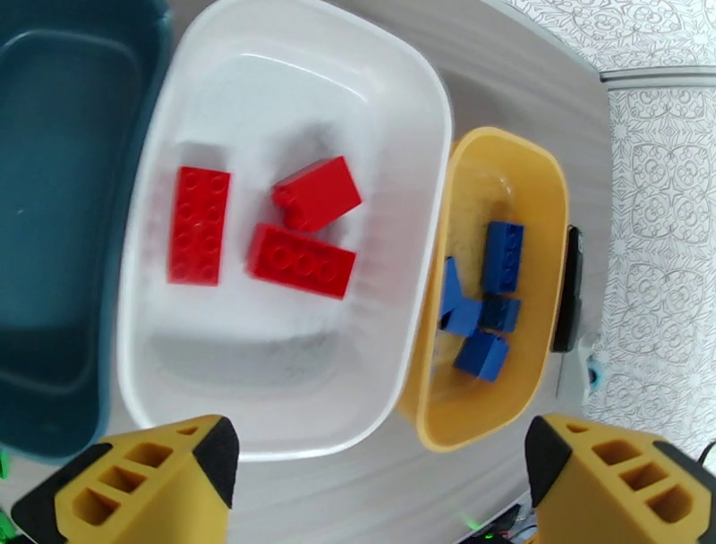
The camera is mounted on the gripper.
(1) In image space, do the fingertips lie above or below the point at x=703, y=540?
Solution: above
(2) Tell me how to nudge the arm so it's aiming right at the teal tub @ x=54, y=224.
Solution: 177 mm to the left / 37 mm up
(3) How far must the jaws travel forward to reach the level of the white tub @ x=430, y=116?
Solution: about 170 mm
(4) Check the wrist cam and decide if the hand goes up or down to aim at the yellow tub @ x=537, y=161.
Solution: up
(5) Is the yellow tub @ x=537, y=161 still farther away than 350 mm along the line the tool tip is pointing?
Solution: no
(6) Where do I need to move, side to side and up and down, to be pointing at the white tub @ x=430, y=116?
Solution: 35 mm to the right / 67 mm up
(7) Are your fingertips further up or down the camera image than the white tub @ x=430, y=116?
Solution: down
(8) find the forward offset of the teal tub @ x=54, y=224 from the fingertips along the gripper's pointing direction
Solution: about 86 mm
